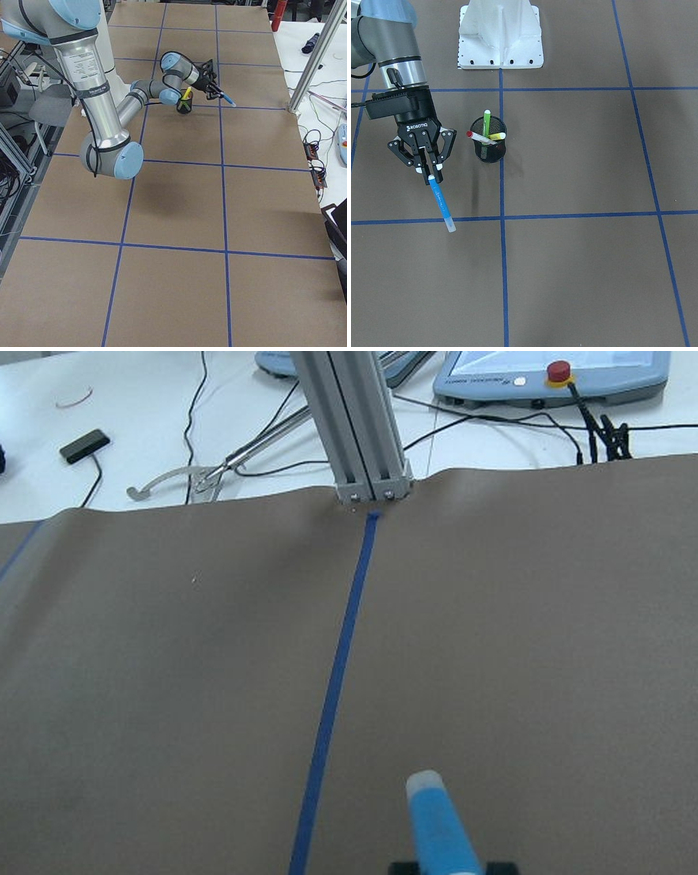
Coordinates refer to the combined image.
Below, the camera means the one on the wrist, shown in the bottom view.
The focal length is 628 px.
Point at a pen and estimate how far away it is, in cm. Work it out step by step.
Location: (440, 831)
Edge pixels: (413, 844), (461, 824)
Span in pixels = √((461 − 413)² + (844 − 824)²) = 52 px
Physical span ≈ 1.5 cm
Depth = focal length × physical span / span in pixels = 628 × 1.5 / 52 = 18.1 cm
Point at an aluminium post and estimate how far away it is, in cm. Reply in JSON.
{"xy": [351, 395], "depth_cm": 50.8}
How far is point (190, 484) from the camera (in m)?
0.88
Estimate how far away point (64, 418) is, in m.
1.14
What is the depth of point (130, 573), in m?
0.60
